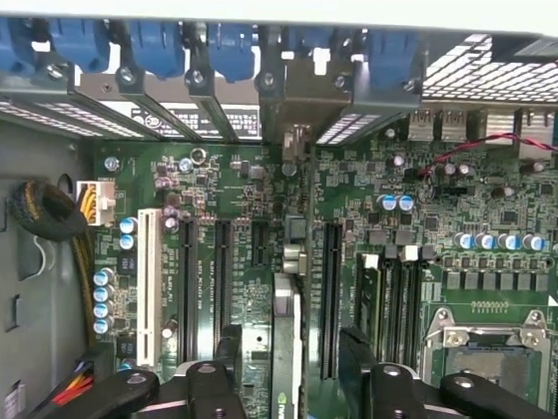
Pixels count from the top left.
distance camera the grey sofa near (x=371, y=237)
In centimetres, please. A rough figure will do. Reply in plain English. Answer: I can't tell, because I don't see any grey sofa.
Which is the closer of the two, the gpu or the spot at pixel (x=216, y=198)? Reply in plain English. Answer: Between the gpu and the spot at pixel (x=216, y=198), the one more in the foreground is the gpu.
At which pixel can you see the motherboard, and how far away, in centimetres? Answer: (x=374, y=238), 22cm
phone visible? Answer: No.
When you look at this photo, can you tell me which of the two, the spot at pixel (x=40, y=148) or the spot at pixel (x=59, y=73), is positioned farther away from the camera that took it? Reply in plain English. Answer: Of the spot at pixel (x=40, y=148) and the spot at pixel (x=59, y=73), the one farther from the camera is the spot at pixel (x=40, y=148).
